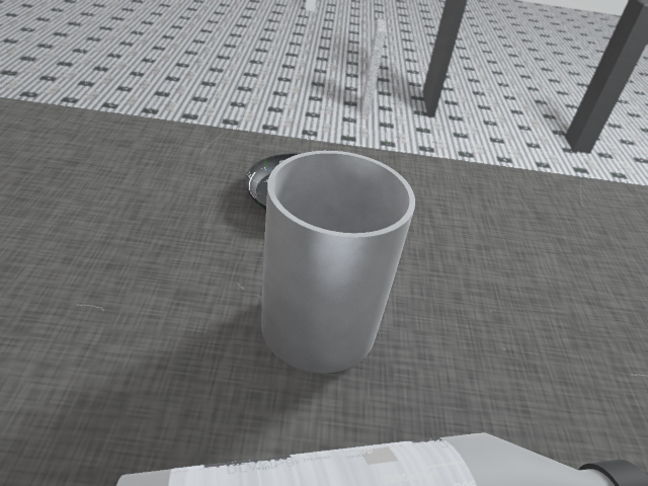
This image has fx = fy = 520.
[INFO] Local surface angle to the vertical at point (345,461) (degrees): 55 deg
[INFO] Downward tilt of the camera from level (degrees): 40 deg
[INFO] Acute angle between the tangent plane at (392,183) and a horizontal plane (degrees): 90 deg
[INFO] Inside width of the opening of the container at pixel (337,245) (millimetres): 59 mm
